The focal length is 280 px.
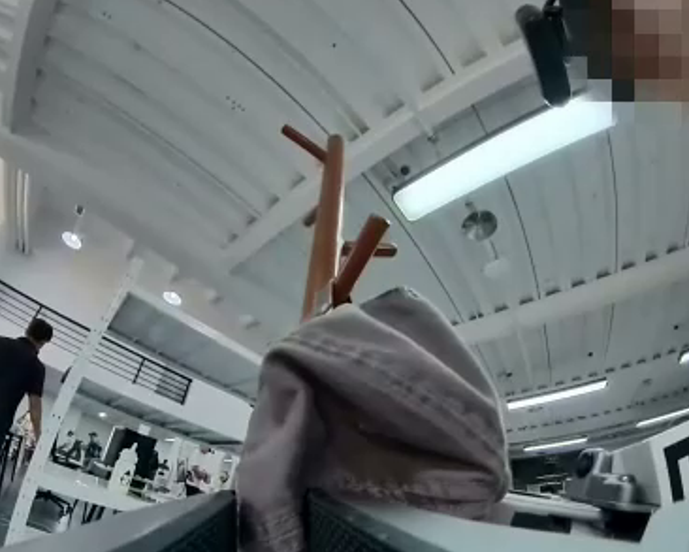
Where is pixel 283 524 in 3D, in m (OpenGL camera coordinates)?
(-0.016, -0.083, -0.071)

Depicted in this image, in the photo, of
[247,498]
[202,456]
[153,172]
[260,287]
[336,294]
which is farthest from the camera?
[202,456]

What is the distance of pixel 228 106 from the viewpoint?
4.906ft

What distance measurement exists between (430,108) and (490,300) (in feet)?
5.835

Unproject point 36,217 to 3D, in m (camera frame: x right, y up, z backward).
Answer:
(-4.949, 1.390, -3.147)

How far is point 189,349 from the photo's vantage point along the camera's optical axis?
4.454 ft

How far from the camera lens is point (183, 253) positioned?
1.999 metres

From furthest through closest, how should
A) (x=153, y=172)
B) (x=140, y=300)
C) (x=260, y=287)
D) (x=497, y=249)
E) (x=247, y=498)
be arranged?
(x=260, y=287)
(x=497, y=249)
(x=153, y=172)
(x=140, y=300)
(x=247, y=498)

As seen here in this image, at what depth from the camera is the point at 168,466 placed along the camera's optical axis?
3221 mm

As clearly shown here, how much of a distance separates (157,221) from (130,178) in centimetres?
37.9

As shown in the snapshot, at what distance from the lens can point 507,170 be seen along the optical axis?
53.67 inches

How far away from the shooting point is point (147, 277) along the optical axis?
3.242 metres

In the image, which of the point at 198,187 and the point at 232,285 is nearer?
the point at 198,187

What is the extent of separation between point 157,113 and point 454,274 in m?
2.370

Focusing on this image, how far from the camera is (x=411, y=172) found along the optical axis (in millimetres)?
1797

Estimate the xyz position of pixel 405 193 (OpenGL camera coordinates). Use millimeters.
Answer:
(308, 415, -1489)

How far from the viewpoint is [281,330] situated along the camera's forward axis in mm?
2726

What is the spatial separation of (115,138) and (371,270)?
6.905ft

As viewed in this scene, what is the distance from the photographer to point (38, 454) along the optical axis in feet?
1.396

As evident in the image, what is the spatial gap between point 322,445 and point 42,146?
2545 mm

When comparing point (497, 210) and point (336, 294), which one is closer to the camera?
point (336, 294)

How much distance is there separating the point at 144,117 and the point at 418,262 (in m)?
2.143

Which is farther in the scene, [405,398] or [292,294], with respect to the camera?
[292,294]
